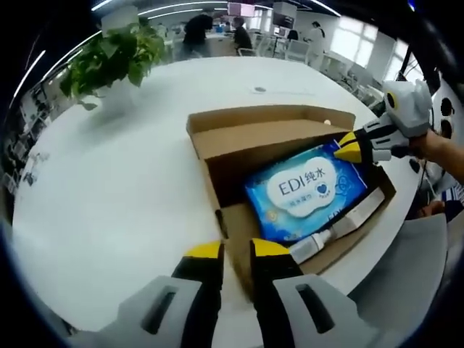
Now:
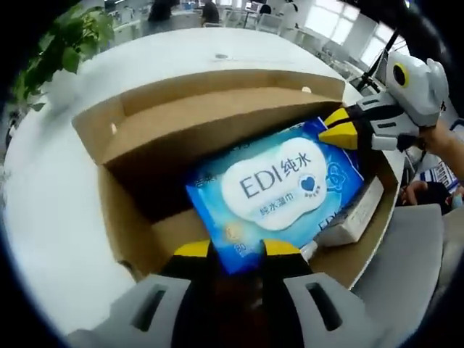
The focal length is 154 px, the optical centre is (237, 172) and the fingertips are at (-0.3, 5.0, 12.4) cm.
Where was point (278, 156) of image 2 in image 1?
[303, 170]
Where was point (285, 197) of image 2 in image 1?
[306, 196]
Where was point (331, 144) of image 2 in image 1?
[343, 160]
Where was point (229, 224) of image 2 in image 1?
[270, 210]
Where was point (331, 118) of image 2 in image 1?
[343, 140]
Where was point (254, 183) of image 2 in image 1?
[287, 186]
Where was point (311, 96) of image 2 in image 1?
[330, 127]
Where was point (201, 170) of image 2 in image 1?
[254, 176]
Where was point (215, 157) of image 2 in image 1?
[263, 169]
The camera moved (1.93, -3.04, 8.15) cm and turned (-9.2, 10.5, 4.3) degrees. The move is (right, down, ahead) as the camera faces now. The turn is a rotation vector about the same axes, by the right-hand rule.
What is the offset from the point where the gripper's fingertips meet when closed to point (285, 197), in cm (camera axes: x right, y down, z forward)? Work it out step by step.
Match in image 1: (306, 196)
Lens distortion: small
Corrected for the turn = (306, 196) rotated by (9.2, -10.5, -4.3) degrees = (274, 166)
Parallax in y = 166 − 197 = -31 px
Pixels from centre = 166 − 172 = -6 px
Depth = (focal length × move down − pixels from centre × move ahead) / parallax = (154 × (-3.04) − (-6) × 8.15) / (-31) = (-468.16 − (-48.9)) / (-31) = -419.26 / (-31) = 13.5 cm
Right of the camera ≈ 4.4 cm
Down from the camera ≈ 2.3 cm
From the fingertips = (right, down, depth) − fingertips = (4.4, 2.3, 13.5) − (-0.3, 5.0, 12.4) = (4.7, -2.7, 1.1) cm
Between the fingers? no
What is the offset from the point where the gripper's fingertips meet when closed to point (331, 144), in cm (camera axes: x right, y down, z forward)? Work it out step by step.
Match in image 1: (343, 160)
Lens distortion: too large to triangulate
Depth ≈ 15.6 cm
Right of the camera ≈ 11.2 cm
Down from the camera ≈ -3.3 cm
From the fingertips = (right, down, depth) − fingertips = (11.2, -3.3, 15.6) − (-0.3, 5.0, 12.4) = (11.5, -8.3, 3.2) cm
Between the fingers? no
